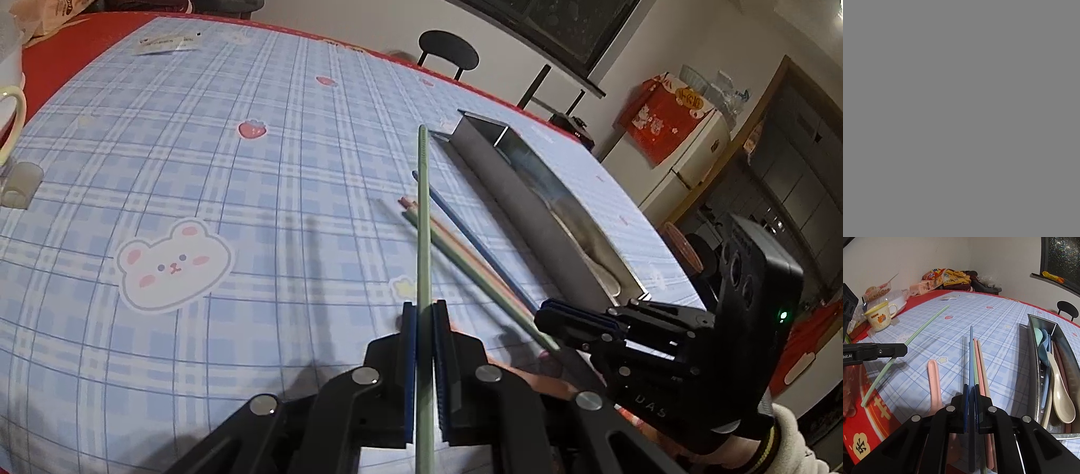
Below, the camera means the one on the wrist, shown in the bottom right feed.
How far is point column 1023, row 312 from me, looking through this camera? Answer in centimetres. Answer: 35.5 centimetres.
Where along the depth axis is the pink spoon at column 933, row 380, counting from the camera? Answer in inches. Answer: 6.2 inches.
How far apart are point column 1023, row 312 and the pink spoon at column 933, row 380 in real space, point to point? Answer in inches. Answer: 15.3 inches.
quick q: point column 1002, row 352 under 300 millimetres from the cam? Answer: Yes.
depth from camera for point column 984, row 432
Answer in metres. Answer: 0.066 metres.
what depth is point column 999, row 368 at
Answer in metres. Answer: 0.177 metres.
